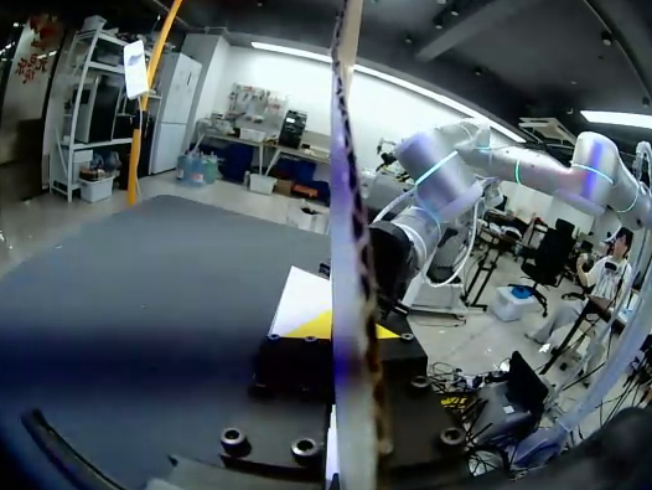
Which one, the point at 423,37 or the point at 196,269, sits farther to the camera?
the point at 423,37

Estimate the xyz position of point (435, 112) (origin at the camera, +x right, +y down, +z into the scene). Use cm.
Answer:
(215.0, -258.1, 434.5)

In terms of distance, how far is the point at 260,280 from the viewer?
450 mm

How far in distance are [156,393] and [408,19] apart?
14.454 ft

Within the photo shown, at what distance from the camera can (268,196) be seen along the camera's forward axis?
3911mm

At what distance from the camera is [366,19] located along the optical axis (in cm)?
299.1

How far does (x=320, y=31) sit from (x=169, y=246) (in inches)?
184.92

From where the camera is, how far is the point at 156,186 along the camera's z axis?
294.9 centimetres

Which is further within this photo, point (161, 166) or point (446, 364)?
point (161, 166)

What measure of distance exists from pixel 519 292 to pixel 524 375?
5.608 feet

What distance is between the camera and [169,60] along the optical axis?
266.6 centimetres

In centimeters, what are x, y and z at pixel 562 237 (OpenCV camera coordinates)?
(290.1, 0.6, 225.9)

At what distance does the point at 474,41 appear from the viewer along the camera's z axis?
2.50 m

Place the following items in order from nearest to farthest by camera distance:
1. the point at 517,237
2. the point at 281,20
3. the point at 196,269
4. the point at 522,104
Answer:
1. the point at 196,269
2. the point at 517,237
3. the point at 281,20
4. the point at 522,104

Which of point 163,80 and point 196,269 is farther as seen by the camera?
point 163,80

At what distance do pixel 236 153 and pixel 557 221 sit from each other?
5.02 meters

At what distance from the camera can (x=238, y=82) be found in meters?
4.16

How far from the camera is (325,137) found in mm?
4459

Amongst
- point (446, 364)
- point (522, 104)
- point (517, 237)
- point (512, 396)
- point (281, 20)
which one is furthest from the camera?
point (522, 104)

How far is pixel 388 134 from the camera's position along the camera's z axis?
14.727ft

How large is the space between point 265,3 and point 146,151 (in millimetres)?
3153

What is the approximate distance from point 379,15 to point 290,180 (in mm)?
3164

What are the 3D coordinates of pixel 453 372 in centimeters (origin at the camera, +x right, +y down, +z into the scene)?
(72.9, 77.9, 128.8)
